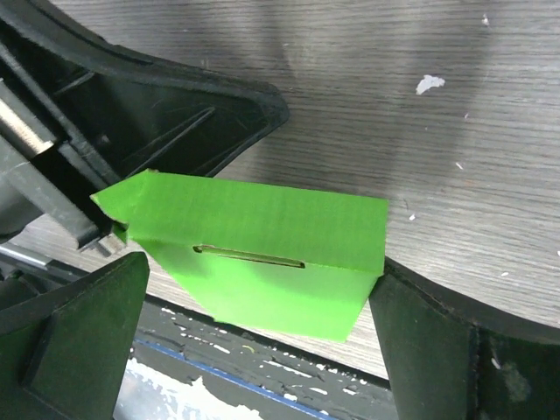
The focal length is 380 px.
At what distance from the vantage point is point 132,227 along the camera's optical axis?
0.118m

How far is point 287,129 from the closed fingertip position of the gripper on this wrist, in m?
0.073

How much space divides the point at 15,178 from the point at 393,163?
0.150 meters

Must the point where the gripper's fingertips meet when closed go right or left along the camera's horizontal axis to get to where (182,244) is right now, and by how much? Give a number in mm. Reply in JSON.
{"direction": "left", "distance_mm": 20}

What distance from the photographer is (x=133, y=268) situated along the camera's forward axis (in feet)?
0.430

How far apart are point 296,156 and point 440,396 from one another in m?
0.130

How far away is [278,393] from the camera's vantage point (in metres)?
0.314

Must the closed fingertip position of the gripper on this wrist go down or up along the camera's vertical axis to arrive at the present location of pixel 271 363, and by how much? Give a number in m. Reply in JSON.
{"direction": "down", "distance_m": 0.102}

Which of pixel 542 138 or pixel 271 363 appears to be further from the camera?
pixel 271 363

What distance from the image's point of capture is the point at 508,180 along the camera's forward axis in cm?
15.9

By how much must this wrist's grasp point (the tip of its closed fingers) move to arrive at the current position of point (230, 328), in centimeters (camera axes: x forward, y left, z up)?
(14.9, 2.9, -7.4)

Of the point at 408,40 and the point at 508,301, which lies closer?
the point at 408,40

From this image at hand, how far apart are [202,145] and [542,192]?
14.1cm

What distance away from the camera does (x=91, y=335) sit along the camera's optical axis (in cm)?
9.8

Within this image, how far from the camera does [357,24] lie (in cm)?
15.2

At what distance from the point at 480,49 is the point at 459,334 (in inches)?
4.29

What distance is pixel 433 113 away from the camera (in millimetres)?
158

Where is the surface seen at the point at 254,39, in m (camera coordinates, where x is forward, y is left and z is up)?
(0.172, 0.012, 0.077)

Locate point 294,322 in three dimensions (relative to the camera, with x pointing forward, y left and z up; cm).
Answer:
(17.6, -0.6, -5.2)

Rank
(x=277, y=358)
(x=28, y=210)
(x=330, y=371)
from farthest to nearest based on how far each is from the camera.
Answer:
(x=277, y=358), (x=330, y=371), (x=28, y=210)

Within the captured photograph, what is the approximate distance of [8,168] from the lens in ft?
0.394

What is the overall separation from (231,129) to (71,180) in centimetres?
6.8

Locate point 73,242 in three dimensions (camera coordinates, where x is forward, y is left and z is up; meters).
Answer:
(0.335, 0.188, -0.030)

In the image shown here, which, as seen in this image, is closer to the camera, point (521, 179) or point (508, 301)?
point (521, 179)

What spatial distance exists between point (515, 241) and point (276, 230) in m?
0.120

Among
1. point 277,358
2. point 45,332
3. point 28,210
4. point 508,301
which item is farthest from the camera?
point 277,358

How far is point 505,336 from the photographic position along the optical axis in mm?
68
